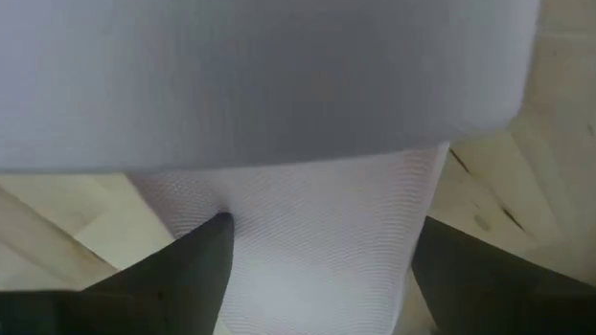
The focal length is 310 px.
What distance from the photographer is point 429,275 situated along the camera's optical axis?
90 millimetres

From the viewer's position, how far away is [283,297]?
0.453 feet

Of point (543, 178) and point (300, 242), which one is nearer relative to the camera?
point (543, 178)

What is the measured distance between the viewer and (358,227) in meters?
0.115

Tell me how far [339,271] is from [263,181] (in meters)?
0.051

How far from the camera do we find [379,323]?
0.461 ft

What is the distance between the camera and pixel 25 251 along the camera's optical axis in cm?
16.2

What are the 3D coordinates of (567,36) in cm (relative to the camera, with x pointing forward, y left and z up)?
(7.6, -6.6, 3.2)

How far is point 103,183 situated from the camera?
0.411 ft

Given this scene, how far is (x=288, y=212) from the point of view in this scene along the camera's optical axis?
0.115m

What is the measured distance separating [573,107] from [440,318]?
0.223 ft

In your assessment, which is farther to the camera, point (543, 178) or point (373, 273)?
point (373, 273)

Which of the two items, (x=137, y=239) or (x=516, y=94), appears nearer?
(x=516, y=94)

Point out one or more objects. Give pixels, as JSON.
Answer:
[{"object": "strap", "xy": [278, 81]}]

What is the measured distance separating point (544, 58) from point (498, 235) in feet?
0.204

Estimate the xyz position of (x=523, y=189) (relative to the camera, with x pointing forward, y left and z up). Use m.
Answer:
(0.100, -0.073, -0.007)

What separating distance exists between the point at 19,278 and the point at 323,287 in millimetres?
179

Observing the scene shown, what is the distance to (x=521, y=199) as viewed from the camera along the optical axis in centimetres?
10.2
